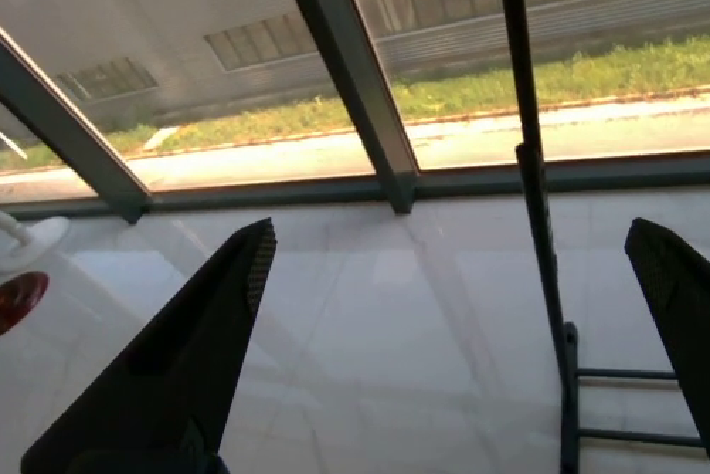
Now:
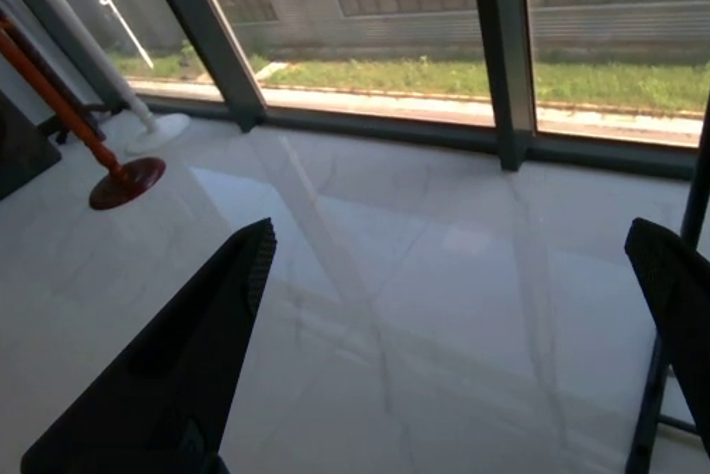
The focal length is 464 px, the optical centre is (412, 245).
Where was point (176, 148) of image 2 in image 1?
[59, 254]
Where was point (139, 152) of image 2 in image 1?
[15, 269]
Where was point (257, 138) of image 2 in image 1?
[147, 227]
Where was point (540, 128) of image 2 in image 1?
[422, 166]
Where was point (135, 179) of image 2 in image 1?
[14, 301]
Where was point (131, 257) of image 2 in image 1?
[29, 393]
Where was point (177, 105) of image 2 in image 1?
[50, 208]
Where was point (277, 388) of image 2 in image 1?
out of view
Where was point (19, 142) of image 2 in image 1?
out of view
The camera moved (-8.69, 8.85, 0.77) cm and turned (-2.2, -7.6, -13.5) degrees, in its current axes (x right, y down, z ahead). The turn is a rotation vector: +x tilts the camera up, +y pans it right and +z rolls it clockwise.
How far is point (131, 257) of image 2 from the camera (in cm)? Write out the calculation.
In image 1: (29, 393)
Lens distortion: small
With the camera's turn undone = (29, 393) rotated by (2.2, 7.6, 13.5) degrees = (106, 284)
Shift in y = 284 - 257 = 27 px
Pixels from centre = 284 - 245 = 39 px
Depth = (focal length * move down - pixels from centre * move ahead) / shift = (464 * 8.85 - 39 * 0.77) / 27 = (4106.4 - 30.03) / 27 = 4076.37 / 27 = 151.0 cm
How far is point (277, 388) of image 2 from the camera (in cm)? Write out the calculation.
In image 1: out of view, so can't triangulate
Estimated depth ≈ 100.9 cm
